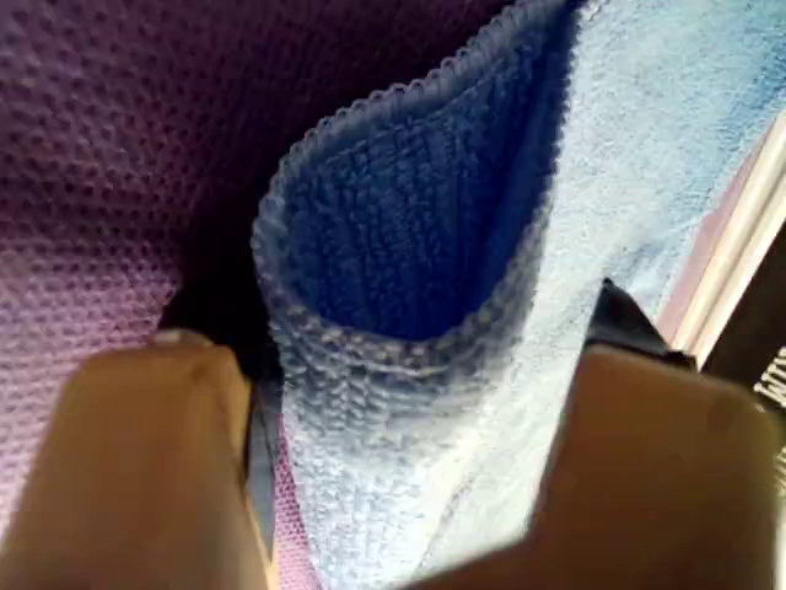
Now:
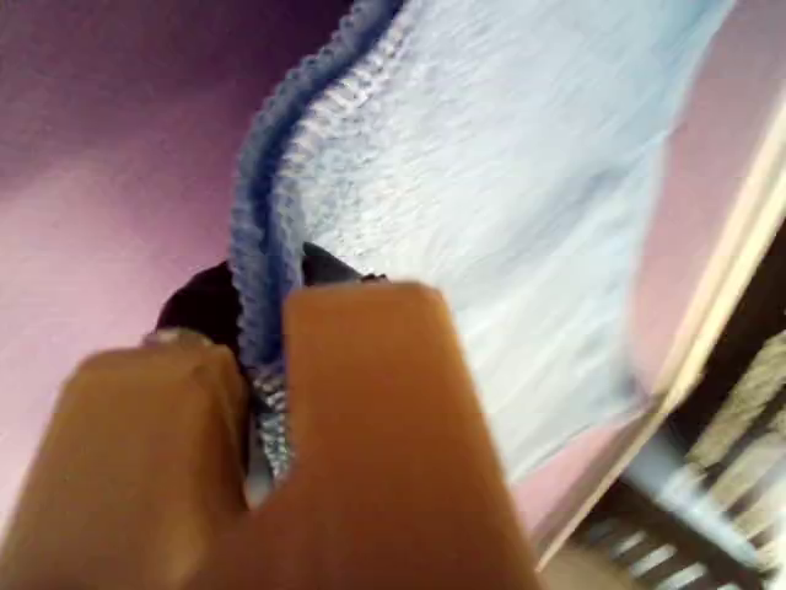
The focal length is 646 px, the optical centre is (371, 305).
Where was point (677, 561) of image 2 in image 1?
out of view
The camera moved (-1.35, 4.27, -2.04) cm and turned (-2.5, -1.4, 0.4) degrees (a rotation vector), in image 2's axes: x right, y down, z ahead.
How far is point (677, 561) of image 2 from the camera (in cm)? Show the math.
Match in image 1: out of view, so can't triangulate
Depth by eye ≈ 93.8 cm
